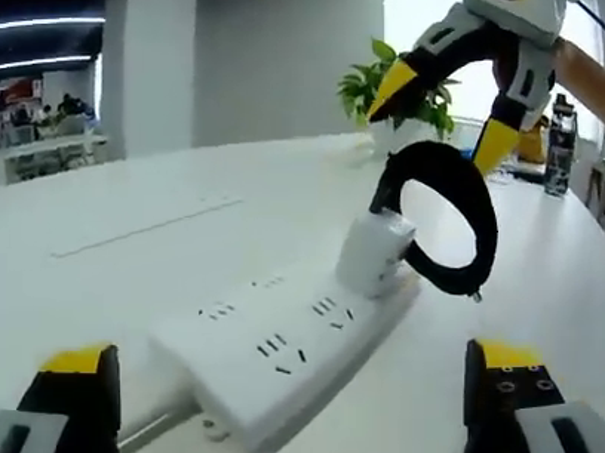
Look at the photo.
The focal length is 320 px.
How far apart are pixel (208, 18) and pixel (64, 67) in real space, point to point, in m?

Roughly 2.961 metres in a straight line.

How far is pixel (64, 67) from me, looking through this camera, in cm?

365.1 centimetres or so.

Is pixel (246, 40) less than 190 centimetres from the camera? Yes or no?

no

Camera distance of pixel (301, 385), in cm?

The camera is 13.6 centimetres from pixel (301, 385).

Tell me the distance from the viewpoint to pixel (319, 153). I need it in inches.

Estimated at 37.4 inches.

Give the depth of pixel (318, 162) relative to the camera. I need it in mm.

Roughly 802 millimetres from the viewpoint.

